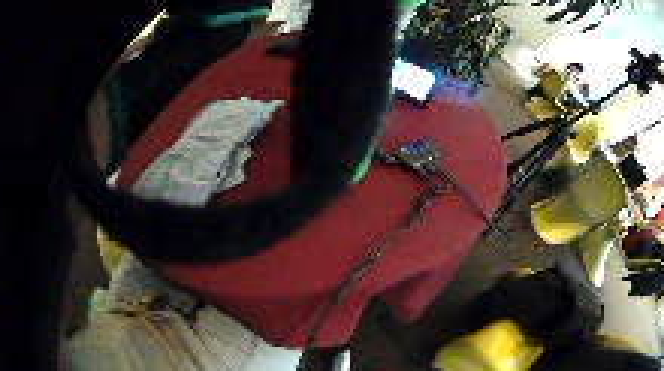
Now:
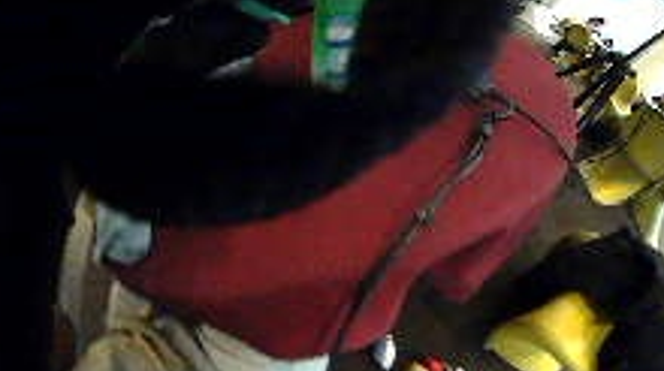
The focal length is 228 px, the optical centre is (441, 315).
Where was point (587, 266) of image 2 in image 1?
[517, 297]
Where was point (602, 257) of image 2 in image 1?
[530, 289]
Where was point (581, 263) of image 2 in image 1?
[512, 294]
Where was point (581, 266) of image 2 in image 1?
[512, 297]
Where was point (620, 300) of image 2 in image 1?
[546, 326]
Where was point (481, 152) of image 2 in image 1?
[419, 221]
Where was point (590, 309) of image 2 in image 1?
[520, 333]
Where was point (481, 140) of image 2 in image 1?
[421, 212]
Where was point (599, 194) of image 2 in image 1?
[548, 235]
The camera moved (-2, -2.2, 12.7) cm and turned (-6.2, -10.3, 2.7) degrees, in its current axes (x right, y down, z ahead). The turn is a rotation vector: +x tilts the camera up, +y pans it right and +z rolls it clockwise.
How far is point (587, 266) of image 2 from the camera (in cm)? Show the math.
Match in image 1: (517, 297)
Lens distortion: too large to triangulate
Estimated depth ≈ 63.8 cm
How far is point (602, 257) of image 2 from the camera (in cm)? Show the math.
Match in image 1: (530, 289)
Lens distortion: too large to triangulate
Estimated depth ≈ 60.8 cm
